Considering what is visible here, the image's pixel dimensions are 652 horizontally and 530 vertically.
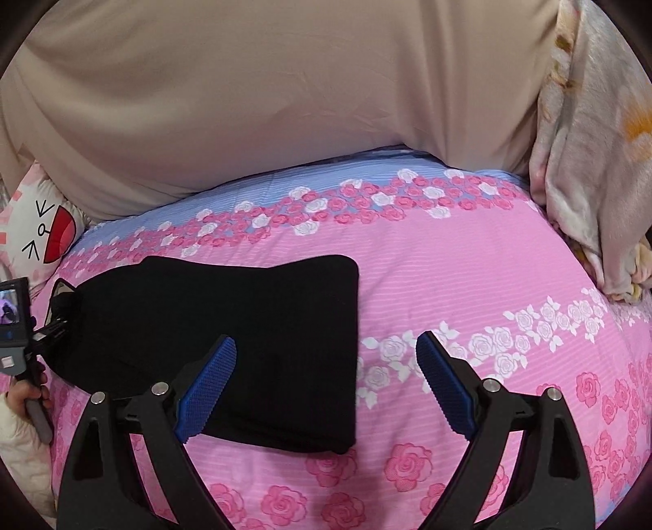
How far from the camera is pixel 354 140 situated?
0.404 meters

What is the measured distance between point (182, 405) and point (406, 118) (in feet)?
1.518

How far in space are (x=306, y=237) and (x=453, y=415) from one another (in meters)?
0.287

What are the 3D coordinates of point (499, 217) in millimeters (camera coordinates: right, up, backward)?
(260, 74, -305)

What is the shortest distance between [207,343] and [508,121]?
56.1 centimetres

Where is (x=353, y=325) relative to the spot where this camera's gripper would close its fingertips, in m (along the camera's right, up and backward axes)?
(0.023, -0.014, -0.083)

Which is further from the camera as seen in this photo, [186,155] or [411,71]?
[186,155]

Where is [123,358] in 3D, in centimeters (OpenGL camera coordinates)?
(-23.3, -10.5, -20.5)

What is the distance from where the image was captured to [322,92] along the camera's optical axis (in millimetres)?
310

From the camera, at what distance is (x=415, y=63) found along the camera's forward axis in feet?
0.889

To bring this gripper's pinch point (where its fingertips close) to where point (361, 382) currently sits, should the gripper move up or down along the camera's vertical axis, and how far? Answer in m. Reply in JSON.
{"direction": "down", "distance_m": 0.055}

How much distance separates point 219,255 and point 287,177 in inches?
8.42

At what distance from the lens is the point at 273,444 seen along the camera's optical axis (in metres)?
0.148

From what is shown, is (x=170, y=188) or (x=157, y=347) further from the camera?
(x=170, y=188)

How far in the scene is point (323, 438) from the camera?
0.482 ft

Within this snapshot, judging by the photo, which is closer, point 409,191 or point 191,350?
point 191,350

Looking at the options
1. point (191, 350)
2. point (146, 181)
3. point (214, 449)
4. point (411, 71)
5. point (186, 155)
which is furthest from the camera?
point (146, 181)

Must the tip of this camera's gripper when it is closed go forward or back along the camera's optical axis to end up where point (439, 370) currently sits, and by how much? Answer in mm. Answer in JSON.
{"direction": "back", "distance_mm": 43}

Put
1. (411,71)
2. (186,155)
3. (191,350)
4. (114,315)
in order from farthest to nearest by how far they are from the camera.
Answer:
(186,155) > (411,71) > (114,315) > (191,350)

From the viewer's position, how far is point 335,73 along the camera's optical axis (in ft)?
0.936

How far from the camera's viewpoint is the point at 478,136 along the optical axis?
1.122 ft

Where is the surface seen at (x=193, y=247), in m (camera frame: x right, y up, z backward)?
(-0.213, 0.031, -0.366)

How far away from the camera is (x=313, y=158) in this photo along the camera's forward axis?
443 millimetres

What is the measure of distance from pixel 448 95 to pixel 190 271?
18.35 inches

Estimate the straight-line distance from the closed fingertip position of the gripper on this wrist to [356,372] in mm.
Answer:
73

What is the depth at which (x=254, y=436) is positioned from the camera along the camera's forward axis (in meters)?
0.153

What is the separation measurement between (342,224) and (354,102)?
200 millimetres
